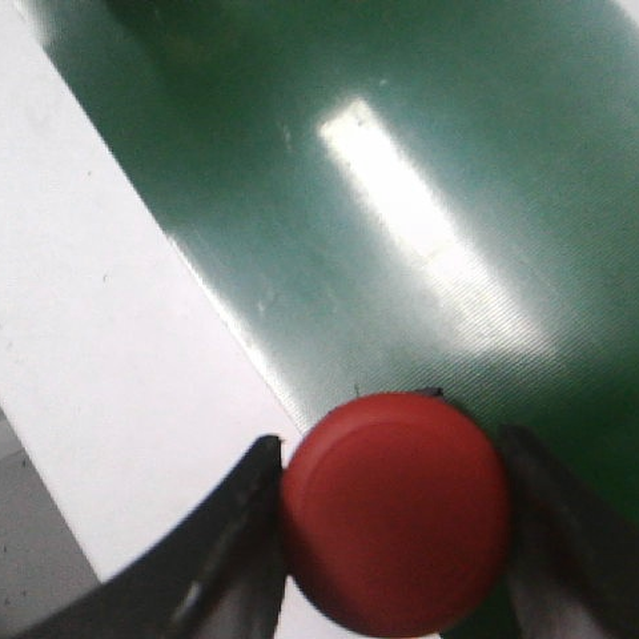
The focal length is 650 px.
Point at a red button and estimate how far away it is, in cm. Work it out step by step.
Pixel: (394, 489)
Edge pixels: (281, 514), (509, 514)
Apparent size = 509 - 281 = 228 px
True size ≈ 3.4 cm
Distance from the camera = focal length * true size / apparent size = 650 * 3.4 / 228 = 9.7 cm
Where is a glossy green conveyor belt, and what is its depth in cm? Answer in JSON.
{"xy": [483, 200], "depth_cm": 19.8}
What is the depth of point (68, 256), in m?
0.303
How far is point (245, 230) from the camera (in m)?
0.213
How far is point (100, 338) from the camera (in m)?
0.295
